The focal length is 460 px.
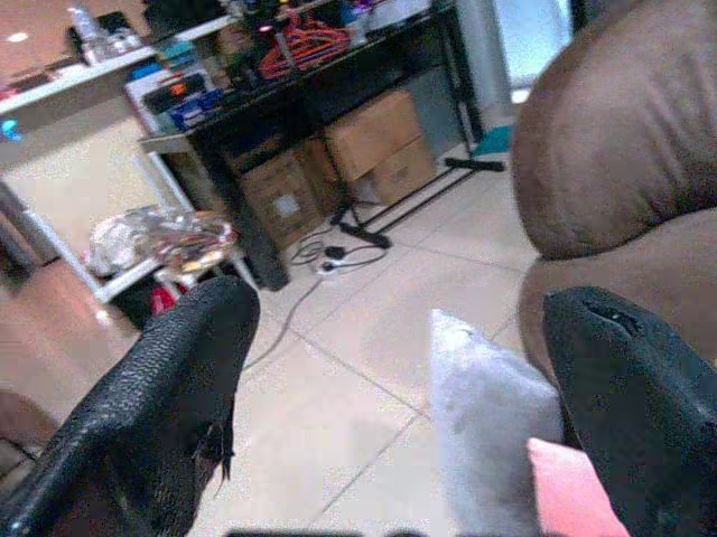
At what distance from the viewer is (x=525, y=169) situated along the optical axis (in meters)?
0.723

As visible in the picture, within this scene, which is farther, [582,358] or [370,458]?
[370,458]

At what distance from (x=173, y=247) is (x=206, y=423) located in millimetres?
1725

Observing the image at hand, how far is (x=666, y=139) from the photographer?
28.02 inches

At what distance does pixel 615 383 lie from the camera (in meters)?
0.074

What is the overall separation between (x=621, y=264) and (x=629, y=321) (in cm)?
70.7

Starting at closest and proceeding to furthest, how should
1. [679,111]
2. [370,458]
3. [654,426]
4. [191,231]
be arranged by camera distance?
[654,426], [679,111], [370,458], [191,231]

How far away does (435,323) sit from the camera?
2.558ft

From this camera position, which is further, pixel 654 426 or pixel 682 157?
pixel 682 157

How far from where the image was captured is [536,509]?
25.28 inches

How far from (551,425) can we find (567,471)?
7.4 cm

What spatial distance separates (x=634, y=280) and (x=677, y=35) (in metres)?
0.390

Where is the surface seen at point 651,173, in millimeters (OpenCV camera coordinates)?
(459, -150, 724)

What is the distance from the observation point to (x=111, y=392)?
6.0 centimetres

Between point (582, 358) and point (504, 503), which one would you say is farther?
point (504, 503)

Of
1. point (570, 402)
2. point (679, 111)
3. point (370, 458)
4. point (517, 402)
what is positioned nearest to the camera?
point (570, 402)

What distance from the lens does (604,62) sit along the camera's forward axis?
2.320 ft

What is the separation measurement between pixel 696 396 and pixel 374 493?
1024mm

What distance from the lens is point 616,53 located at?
0.707m

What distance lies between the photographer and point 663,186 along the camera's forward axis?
0.735 metres

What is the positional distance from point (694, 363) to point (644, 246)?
2.502 ft

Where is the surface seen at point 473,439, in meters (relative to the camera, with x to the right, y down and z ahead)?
(0.157, 0.246, 0.652)

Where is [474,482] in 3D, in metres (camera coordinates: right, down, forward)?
(0.165, 0.321, 0.677)
